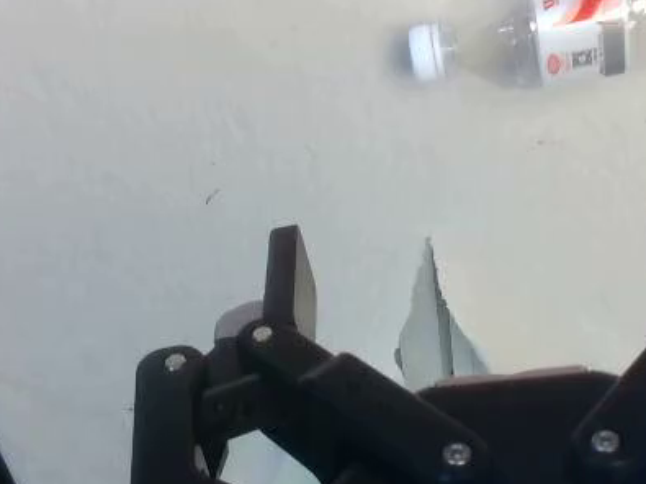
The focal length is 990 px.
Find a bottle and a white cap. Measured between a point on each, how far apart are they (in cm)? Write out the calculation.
Bottle: at (558, 22), depth ≈ 54.7 cm
White cap: at (424, 38), depth ≈ 58.1 cm
Offset in the image plane ≈ 7.1 cm
Depth offset = 58.1 − 54.7 = 3.4 cm
Total distance = √(offset in the image plane² + depth offset²) = √(7.1² + 3.4²) = 7.9 cm
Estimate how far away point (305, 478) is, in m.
0.843
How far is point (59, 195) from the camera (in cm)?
69.5
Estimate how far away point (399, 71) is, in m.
0.633
